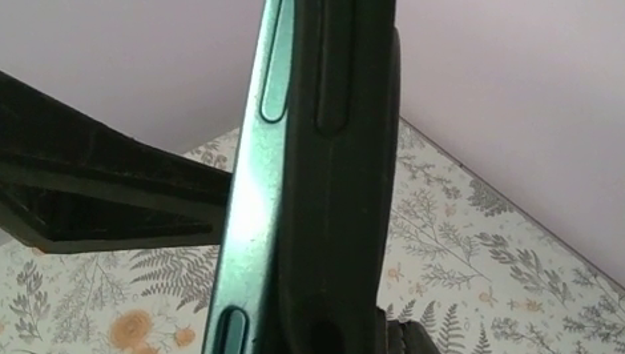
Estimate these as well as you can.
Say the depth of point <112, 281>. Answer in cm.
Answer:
60.1 cm
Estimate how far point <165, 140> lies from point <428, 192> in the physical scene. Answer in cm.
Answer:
36.5 cm
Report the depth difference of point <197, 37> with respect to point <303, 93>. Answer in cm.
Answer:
65.0 cm
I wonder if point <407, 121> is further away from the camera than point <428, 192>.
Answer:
yes
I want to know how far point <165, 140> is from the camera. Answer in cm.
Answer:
77.3 cm
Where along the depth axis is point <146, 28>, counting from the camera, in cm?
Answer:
67.5 cm
